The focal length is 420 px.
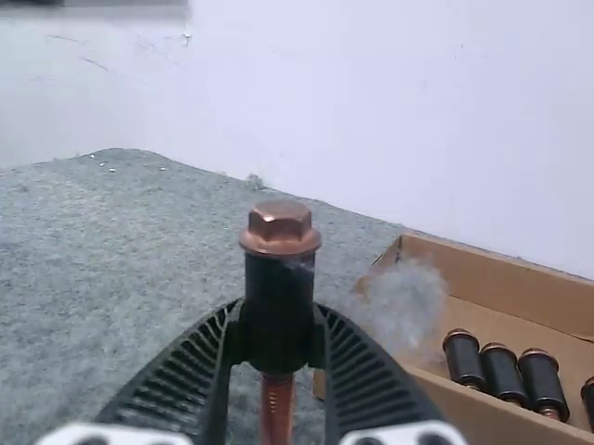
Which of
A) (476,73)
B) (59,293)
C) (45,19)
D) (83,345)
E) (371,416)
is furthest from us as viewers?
(45,19)

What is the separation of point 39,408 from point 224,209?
0.282m

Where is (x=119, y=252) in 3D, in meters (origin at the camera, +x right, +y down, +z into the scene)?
(-0.159, 0.025, 0.357)

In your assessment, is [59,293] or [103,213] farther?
[103,213]

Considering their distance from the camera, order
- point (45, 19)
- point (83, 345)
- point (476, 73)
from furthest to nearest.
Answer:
point (45, 19) > point (476, 73) > point (83, 345)

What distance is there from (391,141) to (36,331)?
0.362 metres

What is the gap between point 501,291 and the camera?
322 millimetres

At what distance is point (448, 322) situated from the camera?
31.0cm

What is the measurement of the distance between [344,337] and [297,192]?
0.430 m

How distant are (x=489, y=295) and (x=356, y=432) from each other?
285 millimetres

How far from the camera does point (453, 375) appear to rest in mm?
239

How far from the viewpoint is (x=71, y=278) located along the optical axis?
31.4cm

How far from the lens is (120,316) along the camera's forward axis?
0.278m

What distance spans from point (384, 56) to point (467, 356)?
1.037 feet

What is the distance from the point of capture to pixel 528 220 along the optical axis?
412 mm

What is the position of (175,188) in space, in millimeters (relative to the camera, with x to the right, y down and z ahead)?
(-159, -42, 512)

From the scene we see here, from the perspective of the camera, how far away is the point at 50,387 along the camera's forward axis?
0.219m

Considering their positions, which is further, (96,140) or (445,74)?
(96,140)

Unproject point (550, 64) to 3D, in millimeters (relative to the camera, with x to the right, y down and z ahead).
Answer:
(216, -140, 370)

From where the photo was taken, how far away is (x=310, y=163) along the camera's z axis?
0.512m

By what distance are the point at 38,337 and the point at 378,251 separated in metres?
0.279

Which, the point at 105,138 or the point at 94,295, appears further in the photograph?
the point at 105,138

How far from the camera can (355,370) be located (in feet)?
0.308
